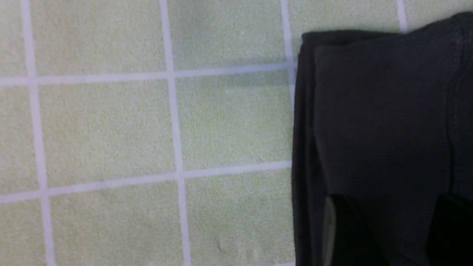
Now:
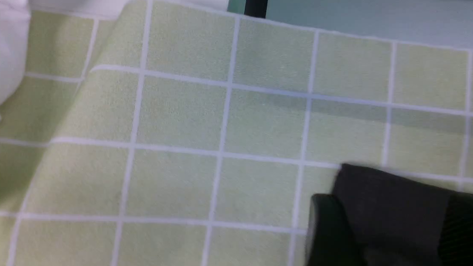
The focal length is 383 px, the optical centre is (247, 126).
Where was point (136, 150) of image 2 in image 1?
[52, 198]
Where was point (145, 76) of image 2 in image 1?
[39, 86]
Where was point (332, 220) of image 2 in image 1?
on the gripper
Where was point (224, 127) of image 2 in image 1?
[177, 136]
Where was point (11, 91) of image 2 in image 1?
out of view
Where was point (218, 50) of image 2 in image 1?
[144, 28]
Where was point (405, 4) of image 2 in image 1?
out of view
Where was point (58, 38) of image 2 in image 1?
out of view
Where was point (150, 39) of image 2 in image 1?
[33, 31]
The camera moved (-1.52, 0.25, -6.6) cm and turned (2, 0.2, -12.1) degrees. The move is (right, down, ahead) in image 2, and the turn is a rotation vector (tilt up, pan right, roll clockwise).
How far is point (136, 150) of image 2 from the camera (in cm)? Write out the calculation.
In image 1: (52, 198)
Lens distortion: small
Without the rotation = (52, 198) rotated by (-2, -0.2, 12.1) degrees = (37, 169)
Parallax in x = 37 - 136 = -99 px
Pixels from centre = 37 - 247 = -210 px
Depth = (focal length × move right - pixels from centre × move ahead) / parallax = (383 × (-1.52) - (-210) × (-6.6)) / (-99) = (-582.16 - 1386) / (-99) = -1968.16 / (-99) = 19.9 cm
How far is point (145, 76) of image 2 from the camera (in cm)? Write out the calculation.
In image 1: (39, 86)
Lens distortion: small
Without the rotation = (39, 86) rotated by (-2, -0.2, 12.1) degrees = (50, 57)
Parallax in x = 50 - 145 = -95 px
Pixels from centre = 50 - 247 = -197 px
Depth = (focal length × move right - pixels from centre × move ahead) / parallax = (383 × (-1.52) - (-197) × (-6.6)) / (-95) = (-582.16 - 1300.2) / (-95) = -1882.36 / (-95) = 19.8 cm
